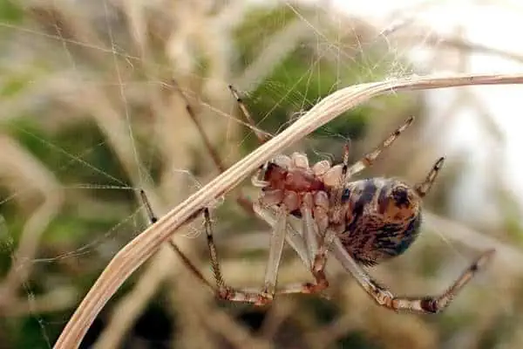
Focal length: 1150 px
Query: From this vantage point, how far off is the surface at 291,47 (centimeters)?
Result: 5.7
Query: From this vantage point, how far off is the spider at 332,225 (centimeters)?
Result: 5.2
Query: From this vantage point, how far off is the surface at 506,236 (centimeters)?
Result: 6.6
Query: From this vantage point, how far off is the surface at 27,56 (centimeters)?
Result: 5.6
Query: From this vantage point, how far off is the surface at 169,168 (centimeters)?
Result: 5.9
